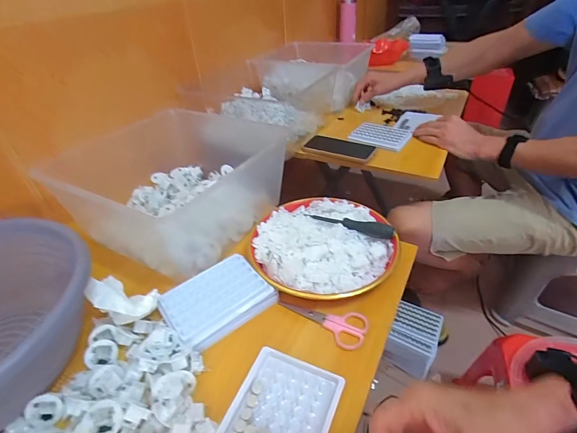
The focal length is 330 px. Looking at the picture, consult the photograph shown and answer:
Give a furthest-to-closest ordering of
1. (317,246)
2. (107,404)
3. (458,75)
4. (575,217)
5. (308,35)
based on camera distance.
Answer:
(308,35), (458,75), (575,217), (317,246), (107,404)

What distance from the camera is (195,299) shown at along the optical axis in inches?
16.64

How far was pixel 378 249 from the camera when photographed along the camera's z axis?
1.579 ft

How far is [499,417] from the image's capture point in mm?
238

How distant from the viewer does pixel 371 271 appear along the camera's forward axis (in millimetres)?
466

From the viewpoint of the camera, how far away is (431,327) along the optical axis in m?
0.841

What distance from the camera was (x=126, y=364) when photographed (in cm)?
38.5

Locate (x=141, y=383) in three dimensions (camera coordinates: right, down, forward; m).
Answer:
(-0.156, 0.177, 0.351)

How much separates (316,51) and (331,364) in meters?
1.050

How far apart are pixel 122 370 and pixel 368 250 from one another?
34.4 centimetres

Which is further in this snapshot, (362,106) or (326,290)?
(362,106)

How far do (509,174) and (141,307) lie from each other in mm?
866

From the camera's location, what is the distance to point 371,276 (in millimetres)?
460

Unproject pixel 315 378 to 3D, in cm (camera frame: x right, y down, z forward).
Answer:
(2.9, 17.2, 35.5)

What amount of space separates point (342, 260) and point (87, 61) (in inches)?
24.24

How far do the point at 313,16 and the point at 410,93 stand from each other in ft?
1.996

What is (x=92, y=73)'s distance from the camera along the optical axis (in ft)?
2.153

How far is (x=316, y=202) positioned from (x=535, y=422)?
40.4cm

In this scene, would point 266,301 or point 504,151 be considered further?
point 504,151

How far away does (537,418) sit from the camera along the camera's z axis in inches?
9.30

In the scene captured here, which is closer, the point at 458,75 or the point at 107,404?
the point at 107,404

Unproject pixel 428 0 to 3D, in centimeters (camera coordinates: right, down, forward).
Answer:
(80.7, -124.6, 190.4)

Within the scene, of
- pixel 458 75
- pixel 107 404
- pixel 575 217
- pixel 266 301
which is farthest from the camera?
pixel 458 75
